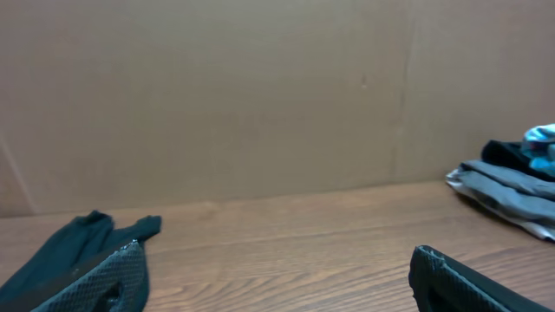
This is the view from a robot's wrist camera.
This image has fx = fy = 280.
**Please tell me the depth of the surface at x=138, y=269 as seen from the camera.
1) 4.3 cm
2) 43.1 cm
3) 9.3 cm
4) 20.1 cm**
3

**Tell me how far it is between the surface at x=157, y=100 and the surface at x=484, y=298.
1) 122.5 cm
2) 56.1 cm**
2

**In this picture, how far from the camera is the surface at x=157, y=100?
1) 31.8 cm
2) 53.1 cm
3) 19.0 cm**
2

